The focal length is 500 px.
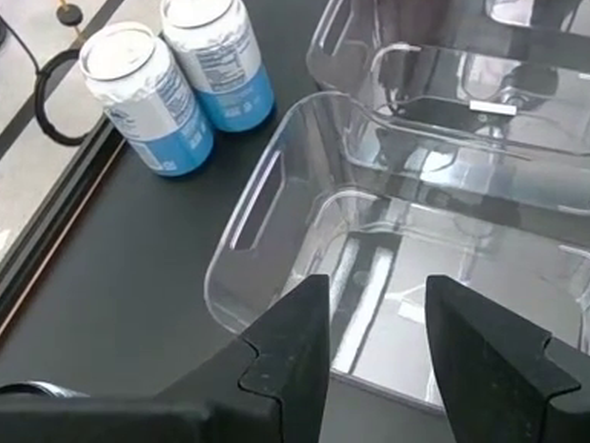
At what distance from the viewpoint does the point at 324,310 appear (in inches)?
3.60

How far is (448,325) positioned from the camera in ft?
0.287

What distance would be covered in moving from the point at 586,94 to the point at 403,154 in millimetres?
195

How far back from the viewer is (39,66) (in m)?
1.825

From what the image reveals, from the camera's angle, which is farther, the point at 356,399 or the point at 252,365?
the point at 356,399

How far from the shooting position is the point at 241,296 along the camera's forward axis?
0.326m

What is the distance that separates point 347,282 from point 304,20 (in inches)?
11.62

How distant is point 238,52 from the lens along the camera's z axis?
381 mm

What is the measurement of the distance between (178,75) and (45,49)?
177.6 cm

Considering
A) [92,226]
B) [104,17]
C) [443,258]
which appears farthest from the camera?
[104,17]

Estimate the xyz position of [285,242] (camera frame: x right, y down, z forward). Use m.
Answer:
(-0.006, 0.016, 0.369)

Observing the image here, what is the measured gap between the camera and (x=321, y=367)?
0.090 m

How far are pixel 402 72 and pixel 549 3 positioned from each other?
14.2cm

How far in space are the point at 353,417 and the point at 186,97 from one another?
26.6 centimetres

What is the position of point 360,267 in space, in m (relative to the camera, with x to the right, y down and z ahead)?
(0.051, 0.036, 0.382)

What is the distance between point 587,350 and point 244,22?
34.0 cm

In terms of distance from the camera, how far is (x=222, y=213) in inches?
16.85

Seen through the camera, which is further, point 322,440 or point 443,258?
point 443,258

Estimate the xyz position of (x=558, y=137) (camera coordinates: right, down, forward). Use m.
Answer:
(0.224, -0.072, 0.401)

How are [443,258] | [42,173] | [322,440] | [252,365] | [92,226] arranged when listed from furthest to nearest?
[42,173], [92,226], [443,258], [322,440], [252,365]

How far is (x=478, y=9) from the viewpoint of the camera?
461mm

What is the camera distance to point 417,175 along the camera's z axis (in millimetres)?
382
